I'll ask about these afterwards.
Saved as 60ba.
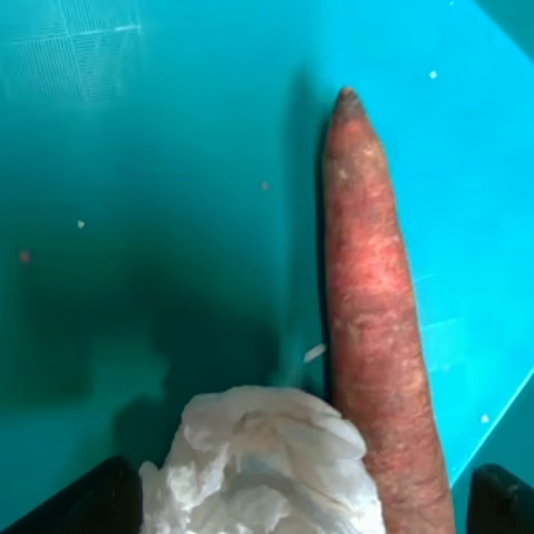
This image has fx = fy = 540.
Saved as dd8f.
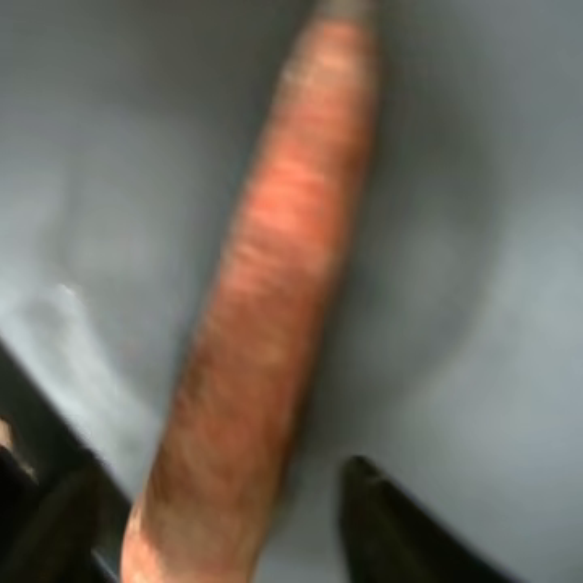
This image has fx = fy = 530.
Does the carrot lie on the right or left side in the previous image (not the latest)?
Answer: right
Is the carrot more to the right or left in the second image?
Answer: left
